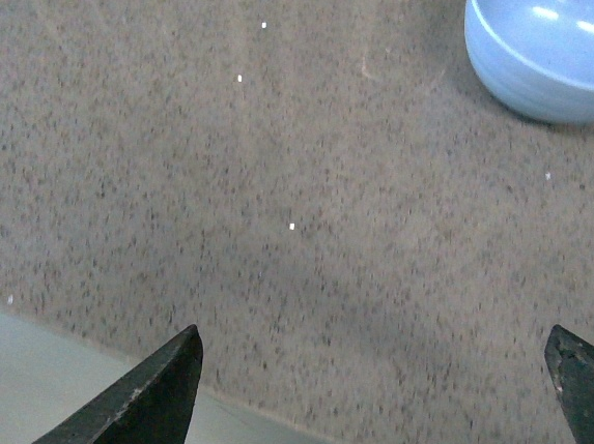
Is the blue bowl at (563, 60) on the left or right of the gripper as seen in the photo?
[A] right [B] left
[A]

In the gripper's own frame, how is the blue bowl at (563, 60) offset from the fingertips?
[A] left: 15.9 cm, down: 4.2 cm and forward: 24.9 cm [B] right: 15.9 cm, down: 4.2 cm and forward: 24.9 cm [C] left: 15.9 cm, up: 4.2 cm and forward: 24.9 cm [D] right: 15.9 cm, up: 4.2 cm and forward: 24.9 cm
[D]

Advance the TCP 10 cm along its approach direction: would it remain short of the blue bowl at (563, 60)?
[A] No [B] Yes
[B]

